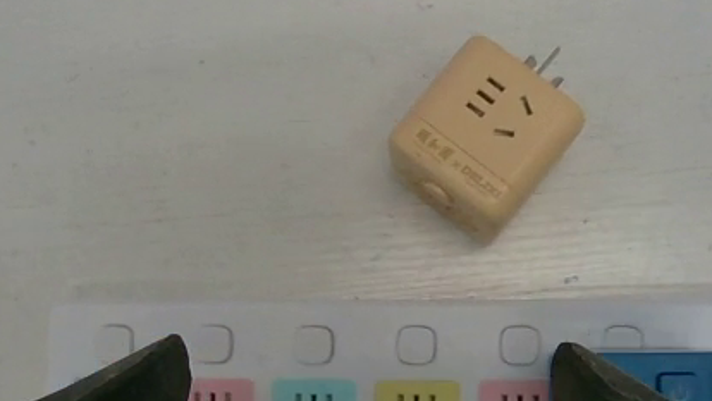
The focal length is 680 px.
From the camera's view, which way should the white power strip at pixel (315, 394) be slid if it is meant to get closer to the tan cube-shaped plug sideways: left or right?
right
Suppose the tan cube-shaped plug gets flicked horizontally so it leaves the picture as soon as possible. Does it go left or right?
right
Moving your eyes downward from the top of the picture, which do you hit first: the white power strip or the tan cube-shaped plug?
the tan cube-shaped plug
